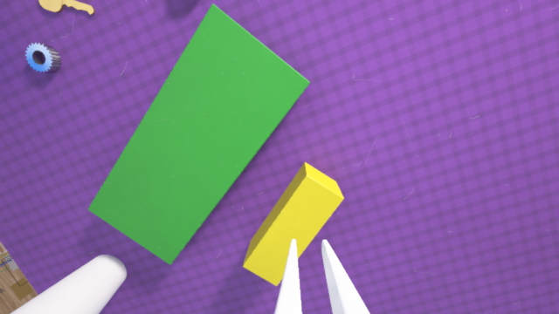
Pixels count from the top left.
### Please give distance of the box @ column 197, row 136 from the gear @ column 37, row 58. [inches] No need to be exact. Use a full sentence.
The distance separating the box @ column 197, row 136 and the gear @ column 37, row 58 is roughly 8 inches.

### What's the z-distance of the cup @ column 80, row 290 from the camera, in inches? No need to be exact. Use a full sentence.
The estimated depth of the cup @ column 80, row 290 from the camera is 11 inches.

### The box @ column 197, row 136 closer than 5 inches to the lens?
No

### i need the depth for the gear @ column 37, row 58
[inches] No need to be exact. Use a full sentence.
The gear @ column 37, row 58 sits 11 inches from the camera.

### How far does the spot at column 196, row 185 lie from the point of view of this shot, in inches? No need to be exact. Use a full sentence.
The range from the camera to the spot at column 196, row 185 is 10 inches.

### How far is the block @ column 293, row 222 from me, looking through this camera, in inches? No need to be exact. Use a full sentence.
From the viewpoint of this photo, the block @ column 293, row 222 is 10 inches away.

